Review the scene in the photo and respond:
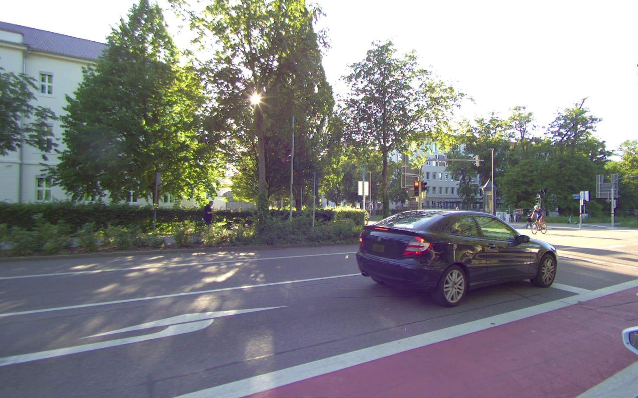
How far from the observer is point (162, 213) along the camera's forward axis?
16755 millimetres

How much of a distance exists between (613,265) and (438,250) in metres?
6.91

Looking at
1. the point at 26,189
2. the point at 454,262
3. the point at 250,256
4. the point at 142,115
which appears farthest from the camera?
the point at 26,189

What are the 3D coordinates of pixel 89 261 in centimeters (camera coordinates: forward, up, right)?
(845, -150, -600)

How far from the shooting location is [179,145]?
58.9 ft

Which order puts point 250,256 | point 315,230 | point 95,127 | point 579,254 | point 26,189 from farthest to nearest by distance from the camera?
1. point 26,189
2. point 95,127
3. point 315,230
4. point 579,254
5. point 250,256

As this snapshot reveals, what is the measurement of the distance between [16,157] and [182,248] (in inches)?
912

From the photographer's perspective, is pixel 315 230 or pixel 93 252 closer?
pixel 93 252

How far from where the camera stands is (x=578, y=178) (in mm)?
46937

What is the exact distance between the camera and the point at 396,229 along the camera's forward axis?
198 inches

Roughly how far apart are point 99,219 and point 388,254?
51.5ft

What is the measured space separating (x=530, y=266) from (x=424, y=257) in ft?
8.91

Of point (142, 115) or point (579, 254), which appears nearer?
point (579, 254)

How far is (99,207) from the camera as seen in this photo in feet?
50.7

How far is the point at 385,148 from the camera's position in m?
17.5

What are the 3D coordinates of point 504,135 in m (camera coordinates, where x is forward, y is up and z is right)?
(54.26, 10.48, 30.34)

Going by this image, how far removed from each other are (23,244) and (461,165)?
6429 cm

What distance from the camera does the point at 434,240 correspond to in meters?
4.72

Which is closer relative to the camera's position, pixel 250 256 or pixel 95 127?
pixel 250 256

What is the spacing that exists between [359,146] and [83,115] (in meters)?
13.7

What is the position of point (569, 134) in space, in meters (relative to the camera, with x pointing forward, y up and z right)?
(46.21, 9.06, 35.06)

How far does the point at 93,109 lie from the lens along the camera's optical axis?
54.5 feet

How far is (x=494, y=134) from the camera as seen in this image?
207ft
